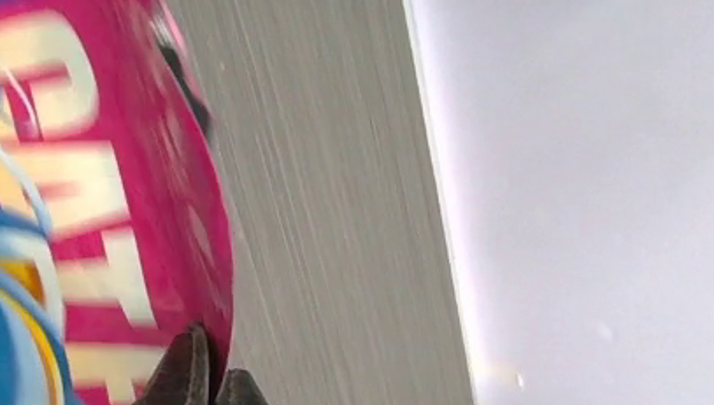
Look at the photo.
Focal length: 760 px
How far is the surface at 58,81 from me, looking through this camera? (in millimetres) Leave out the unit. 137
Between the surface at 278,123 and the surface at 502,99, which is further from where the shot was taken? surface at 502,99
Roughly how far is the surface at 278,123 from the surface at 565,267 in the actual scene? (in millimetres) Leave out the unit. 262
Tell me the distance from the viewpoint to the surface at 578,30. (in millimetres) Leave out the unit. 561
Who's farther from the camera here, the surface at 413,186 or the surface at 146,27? surface at 413,186
